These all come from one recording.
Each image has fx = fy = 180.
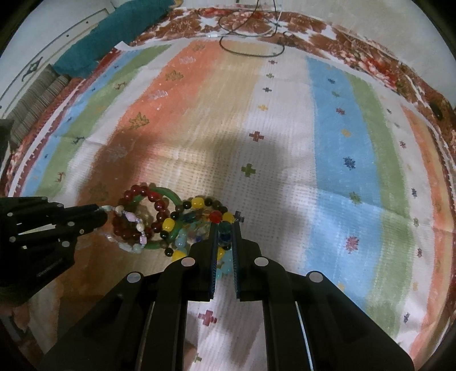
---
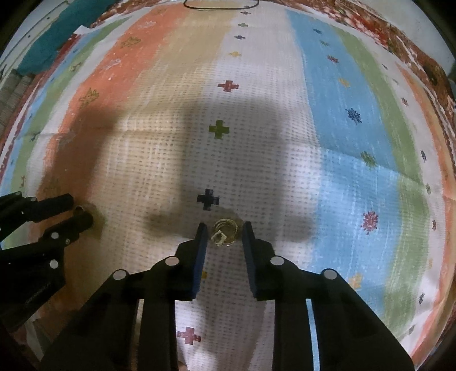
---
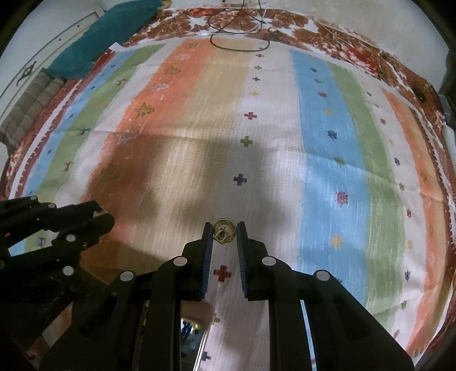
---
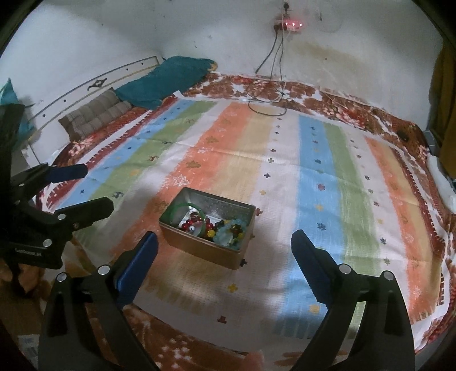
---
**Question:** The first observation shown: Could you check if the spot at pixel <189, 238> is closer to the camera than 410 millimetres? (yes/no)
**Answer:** Yes

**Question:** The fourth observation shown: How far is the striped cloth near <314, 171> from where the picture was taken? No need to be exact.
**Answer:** Approximately 432 millimetres

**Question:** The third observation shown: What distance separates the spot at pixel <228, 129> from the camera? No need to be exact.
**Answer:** Approximately 247 millimetres

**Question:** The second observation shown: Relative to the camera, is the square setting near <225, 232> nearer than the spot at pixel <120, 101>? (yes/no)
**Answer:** Yes

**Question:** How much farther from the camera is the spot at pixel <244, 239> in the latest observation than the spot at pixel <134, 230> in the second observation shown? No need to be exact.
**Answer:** 131 millimetres

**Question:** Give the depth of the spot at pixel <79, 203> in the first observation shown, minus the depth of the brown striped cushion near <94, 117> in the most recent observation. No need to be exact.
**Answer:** -443 millimetres

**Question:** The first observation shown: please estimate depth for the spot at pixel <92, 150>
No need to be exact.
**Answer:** Approximately 226 millimetres

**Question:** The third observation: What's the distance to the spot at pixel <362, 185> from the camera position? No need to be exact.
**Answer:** Approximately 210 millimetres

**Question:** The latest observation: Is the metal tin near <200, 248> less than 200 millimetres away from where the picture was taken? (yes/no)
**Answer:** No

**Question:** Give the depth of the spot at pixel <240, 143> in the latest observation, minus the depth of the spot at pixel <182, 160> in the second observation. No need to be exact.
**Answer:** 391 millimetres

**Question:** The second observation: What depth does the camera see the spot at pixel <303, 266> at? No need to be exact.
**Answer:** Approximately 111 millimetres

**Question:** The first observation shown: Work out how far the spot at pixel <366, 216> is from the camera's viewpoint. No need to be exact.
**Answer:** Approximately 172 millimetres

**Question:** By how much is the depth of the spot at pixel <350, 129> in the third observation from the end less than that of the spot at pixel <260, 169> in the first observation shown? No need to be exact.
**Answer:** 64 millimetres

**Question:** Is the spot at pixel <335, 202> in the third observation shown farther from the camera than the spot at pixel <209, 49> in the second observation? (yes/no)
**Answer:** Yes

